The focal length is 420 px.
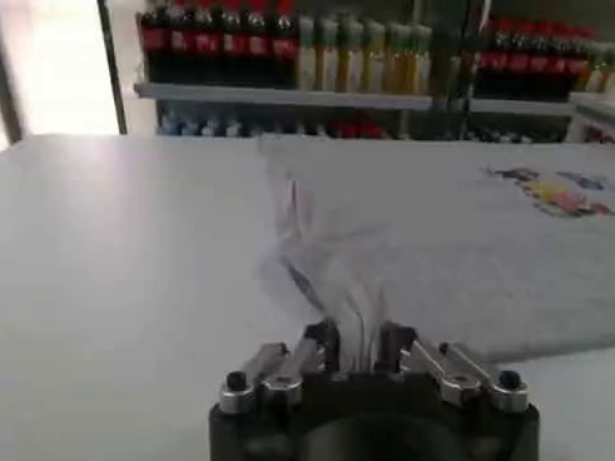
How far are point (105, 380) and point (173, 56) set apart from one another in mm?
1182

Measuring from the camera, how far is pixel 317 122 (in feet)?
4.851

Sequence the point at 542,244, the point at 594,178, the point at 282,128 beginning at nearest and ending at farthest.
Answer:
the point at 542,244 → the point at 594,178 → the point at 282,128

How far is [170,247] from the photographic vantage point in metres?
0.307

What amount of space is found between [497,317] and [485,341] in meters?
0.033

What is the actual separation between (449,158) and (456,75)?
807 mm

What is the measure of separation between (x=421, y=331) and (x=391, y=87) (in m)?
1.202

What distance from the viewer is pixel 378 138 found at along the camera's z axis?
53.18 inches

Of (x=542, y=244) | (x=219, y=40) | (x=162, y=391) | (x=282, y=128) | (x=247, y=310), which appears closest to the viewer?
(x=162, y=391)

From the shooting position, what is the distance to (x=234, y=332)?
0.752ft

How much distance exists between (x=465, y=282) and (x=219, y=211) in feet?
0.687

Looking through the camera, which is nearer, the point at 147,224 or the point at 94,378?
the point at 94,378

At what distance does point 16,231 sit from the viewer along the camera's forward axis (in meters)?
0.319

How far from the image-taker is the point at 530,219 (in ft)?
1.227

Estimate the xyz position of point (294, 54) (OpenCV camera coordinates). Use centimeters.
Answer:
(-3.5, -51.7, 122.4)

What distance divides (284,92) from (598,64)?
105.3cm

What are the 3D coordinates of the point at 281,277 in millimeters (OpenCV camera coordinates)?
(-17, 31, 278)

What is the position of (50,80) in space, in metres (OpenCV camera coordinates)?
(-1.048, -0.612, 1.763)

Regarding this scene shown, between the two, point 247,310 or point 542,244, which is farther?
point 542,244

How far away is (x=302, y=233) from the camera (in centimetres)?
32.7

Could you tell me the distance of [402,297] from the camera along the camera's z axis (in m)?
0.257

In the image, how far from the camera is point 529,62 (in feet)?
4.230

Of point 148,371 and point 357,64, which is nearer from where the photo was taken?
point 148,371
